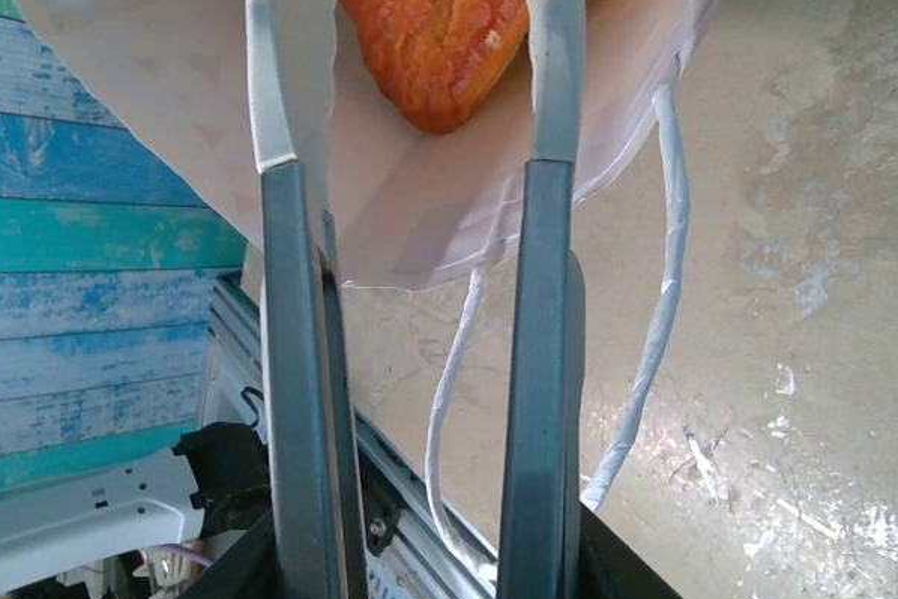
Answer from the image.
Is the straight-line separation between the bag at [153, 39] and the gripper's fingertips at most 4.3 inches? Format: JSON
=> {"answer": false}
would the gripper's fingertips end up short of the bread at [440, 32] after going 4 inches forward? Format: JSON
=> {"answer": true}
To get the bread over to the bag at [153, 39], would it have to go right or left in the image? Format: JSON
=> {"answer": "left"}
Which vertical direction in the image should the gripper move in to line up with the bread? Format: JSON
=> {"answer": "up"}
